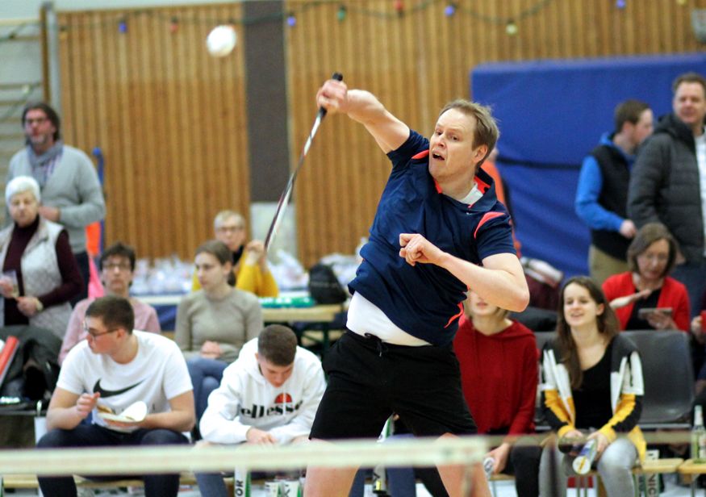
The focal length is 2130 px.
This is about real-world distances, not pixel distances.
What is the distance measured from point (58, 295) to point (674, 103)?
3.95 m

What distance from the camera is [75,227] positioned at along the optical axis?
13.3 meters

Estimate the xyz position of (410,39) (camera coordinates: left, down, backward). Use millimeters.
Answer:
(-601, -2190, -22375)

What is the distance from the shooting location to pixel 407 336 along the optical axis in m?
6.52

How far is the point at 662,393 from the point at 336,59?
11839 millimetres

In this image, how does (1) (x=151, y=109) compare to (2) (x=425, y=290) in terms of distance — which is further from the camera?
(1) (x=151, y=109)

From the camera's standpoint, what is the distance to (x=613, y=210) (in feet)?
46.2

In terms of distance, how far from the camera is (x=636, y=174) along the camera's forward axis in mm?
13039

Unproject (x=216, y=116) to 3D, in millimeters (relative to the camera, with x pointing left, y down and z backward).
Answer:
(1469, -1421, -22953)

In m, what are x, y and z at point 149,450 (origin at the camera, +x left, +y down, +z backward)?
(0.38, 0.38, -3.98)

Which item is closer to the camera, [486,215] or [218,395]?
[486,215]

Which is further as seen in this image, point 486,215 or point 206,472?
point 206,472

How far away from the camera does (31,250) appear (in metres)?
12.5

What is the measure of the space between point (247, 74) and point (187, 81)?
64 centimetres

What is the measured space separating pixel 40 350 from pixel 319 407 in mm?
5306

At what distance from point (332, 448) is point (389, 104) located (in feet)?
61.9

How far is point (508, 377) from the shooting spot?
10352 mm

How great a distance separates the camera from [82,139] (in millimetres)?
23078

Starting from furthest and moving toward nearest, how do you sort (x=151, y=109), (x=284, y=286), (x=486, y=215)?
(x=151, y=109)
(x=284, y=286)
(x=486, y=215)

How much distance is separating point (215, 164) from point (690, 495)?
1267 centimetres

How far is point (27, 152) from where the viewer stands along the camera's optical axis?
44.4 feet

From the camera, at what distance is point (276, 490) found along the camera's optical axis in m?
8.90

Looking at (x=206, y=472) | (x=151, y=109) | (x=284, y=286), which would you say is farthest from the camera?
(x=151, y=109)
